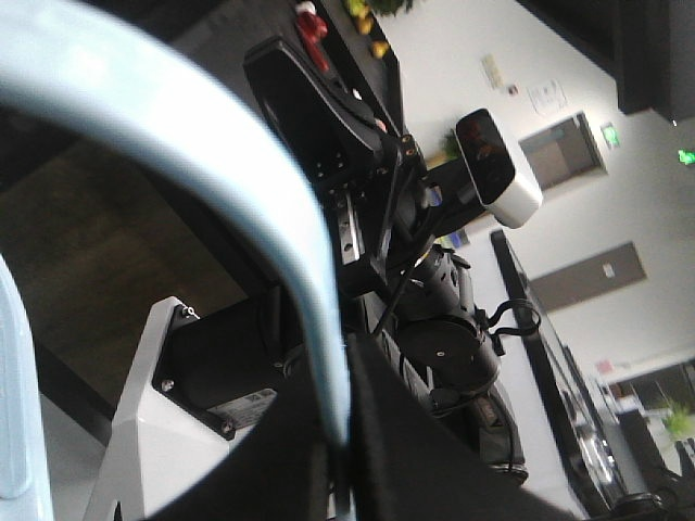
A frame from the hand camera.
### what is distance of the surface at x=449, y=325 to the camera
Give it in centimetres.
It's roughly 37.7 centimetres from the lens.

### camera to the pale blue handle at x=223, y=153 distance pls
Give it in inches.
I'd estimate 2.4 inches.

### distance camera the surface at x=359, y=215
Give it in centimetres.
Approximately 27.3 centimetres.

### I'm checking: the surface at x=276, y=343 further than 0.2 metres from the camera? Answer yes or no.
yes

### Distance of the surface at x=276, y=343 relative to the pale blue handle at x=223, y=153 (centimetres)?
Straight line: 33.6 centimetres.

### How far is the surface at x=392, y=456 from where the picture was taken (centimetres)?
Somewhere near 7.1 centimetres.

